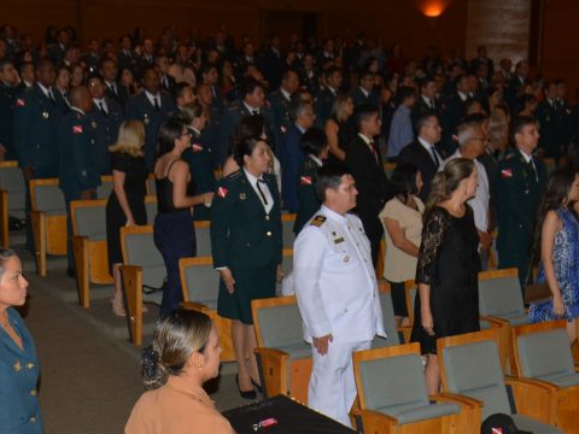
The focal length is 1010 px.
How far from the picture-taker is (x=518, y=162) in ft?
22.8

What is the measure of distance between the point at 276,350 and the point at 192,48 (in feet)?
32.2

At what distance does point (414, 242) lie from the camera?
592 cm

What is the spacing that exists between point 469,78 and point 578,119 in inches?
55.6

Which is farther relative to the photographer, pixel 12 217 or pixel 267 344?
pixel 12 217

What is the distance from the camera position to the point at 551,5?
1757 cm

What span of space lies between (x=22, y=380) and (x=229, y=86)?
10694mm

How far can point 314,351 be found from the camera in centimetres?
500

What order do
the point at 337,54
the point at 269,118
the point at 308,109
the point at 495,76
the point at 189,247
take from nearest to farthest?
1. the point at 189,247
2. the point at 308,109
3. the point at 269,118
4. the point at 495,76
5. the point at 337,54

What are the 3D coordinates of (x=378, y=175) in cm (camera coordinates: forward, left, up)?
(687, -60, 28)

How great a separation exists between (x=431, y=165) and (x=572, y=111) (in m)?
5.86

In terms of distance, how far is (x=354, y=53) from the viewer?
1795cm

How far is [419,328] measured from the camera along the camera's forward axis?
523 centimetres

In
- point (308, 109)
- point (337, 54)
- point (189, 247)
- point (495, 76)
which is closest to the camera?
point (189, 247)

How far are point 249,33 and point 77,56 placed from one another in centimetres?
914

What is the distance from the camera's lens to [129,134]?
21.2ft

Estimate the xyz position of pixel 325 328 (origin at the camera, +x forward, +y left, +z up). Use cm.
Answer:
(486, -17, -54)

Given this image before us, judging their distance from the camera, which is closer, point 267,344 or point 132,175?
point 267,344

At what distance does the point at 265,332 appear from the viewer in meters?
5.32

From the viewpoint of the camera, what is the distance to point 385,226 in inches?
232

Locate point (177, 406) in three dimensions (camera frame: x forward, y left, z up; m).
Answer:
(2.74, 0.30, -0.52)

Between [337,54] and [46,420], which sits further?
[337,54]

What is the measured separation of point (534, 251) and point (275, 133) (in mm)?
3753
